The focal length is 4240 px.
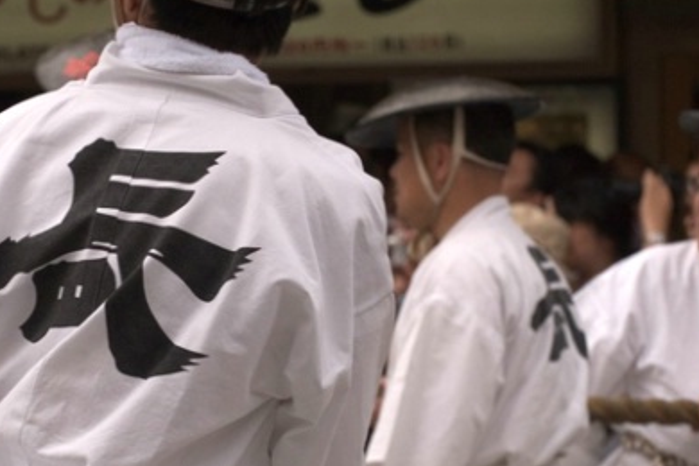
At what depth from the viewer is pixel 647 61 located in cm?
2115

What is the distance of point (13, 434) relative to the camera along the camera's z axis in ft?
15.7

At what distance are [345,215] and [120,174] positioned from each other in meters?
0.28

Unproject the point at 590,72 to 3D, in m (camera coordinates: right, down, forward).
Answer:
(1.19, -0.79, 21.02)

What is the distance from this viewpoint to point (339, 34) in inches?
839

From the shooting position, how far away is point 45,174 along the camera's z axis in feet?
16.1

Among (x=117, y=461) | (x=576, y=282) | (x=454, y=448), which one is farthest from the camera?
(x=576, y=282)

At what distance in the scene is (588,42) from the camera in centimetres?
2105

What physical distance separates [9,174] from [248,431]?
0.41m

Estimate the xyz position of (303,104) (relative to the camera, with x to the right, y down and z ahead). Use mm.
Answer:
(-232, -651, 21535)

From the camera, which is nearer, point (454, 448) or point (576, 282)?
point (454, 448)

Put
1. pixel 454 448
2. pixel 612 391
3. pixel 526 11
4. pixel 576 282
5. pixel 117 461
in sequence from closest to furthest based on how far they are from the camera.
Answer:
pixel 117 461 → pixel 454 448 → pixel 612 391 → pixel 576 282 → pixel 526 11

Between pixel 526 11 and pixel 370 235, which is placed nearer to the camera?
pixel 370 235

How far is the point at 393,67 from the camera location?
21.2m

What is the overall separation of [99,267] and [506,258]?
494 centimetres

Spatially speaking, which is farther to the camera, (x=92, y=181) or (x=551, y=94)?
(x=551, y=94)

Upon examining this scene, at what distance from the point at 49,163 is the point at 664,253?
6189mm

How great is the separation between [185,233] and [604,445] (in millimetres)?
7942

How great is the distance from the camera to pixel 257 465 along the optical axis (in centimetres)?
497

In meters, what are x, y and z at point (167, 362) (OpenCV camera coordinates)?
(-0.20, 0.15, 4.76)

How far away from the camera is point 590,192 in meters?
15.4

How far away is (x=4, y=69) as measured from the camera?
2182cm

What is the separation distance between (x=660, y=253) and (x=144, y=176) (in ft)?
20.4
